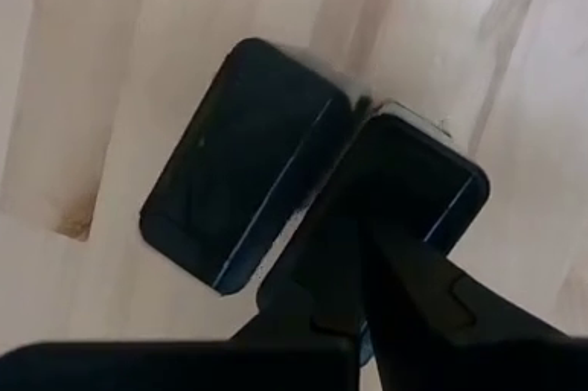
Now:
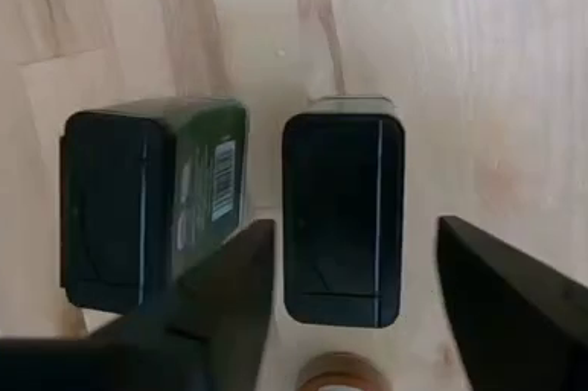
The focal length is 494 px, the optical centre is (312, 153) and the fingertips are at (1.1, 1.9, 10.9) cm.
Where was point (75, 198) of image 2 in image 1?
[206, 127]
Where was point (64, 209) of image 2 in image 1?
[189, 134]
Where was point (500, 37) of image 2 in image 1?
out of view
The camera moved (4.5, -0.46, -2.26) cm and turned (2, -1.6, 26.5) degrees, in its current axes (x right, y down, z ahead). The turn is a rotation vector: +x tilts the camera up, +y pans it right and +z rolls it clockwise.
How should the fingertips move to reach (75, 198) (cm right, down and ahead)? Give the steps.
Same point in image 1: (206, 127)
Lens distortion: small
Corrected for the turn = (206, 127) rotated by (-2, 1.6, -26.5) degrees = (223, 190)
Parallax in x = 223 - 75 = 148 px
Pixels from centre = 223 - 312 = -89 px
Depth = (focal length * move right - pixels from centre * move ahead) / parallax = (494 * 4.5 - (-89) * (-2.26)) / 148 = (2223 - 201.14) / 148 = 2021.86 / 148 = 13.7 cm
Right of the camera = (x - centre x) * depth / focal length = (75 - 312) * 13.7 / 494 = -6.6 cm
Down from the camera = (y - centre y) * depth / focal length = (198 - 153) * 13.7 / 494 = 1.2 cm
Offset = (right, down, depth) - fingertips = (-6.6, 1.2, 13.7) - (1.1, 1.9, 10.9) = (-7.7, -0.7, 2.8) cm
Between the fingers? no
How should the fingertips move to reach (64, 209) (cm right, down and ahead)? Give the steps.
Same point in image 1: (189, 134)
Lens distortion: small
Corrected for the turn = (189, 134) rotated by (-2, 1.6, -26.5) degrees = (211, 204)
Parallax in x = 211 - 64 = 147 px
Pixels from centre = 211 - 312 = -101 px
Depth = (focal length * move right - pixels from centre * move ahead) / parallax = (494 * 4.5 - (-101) * (-2.26)) / 147 = (2223 - 228.26) / 147 = 1994.74 / 147 = 13.6 cm
Right of the camera = (x - centre x) * depth / focal length = (64 - 312) * 13.6 / 494 = -6.8 cm
Down from the camera = (y - centre y) * depth / focal length = (209 - 153) * 13.6 / 494 = 1.5 cm
Offset = (right, down, depth) - fingertips = (-6.8, 1.5, 13.6) - (1.1, 1.9, 10.9) = (-7.9, -0.4, 2.7) cm
Between the fingers? no
